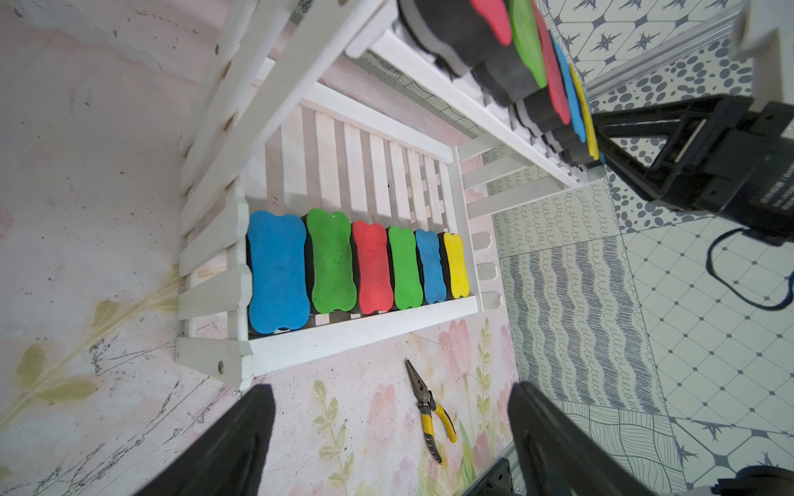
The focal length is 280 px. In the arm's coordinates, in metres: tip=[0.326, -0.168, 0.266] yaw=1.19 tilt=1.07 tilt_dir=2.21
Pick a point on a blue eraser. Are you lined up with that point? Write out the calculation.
Blue eraser: at (277, 234)
Going straight down, the gripper lands at: (212, 374)
Error right in the image ≈ -0.013 m (as if seen from straight overhead; perspective puts the point's pixel right of the landing spot)
Error up in the image ≈ 0.082 m
Image right, in the arm's axes = (cos(yaw), sin(yaw)) = (cos(1.19), sin(1.19)) = (0.372, 0.928)
Image up, in the arm's axes = (-sin(yaw), cos(yaw)) = (-0.928, 0.372)
Move = error right * image right + error up * image up = -0.013 * (0.372, 0.928) + 0.082 * (-0.928, 0.372) = (-0.081, 0.018) m
New position = tip + move = (0.326, -0.168) + (-0.081, 0.018) = (0.245, -0.150) m
Length of the move = sqrt((-0.081)^2 + 0.018^2) = 0.083 m
Lined up (within 0.02 m)? 0.083 >= 0.02, so no
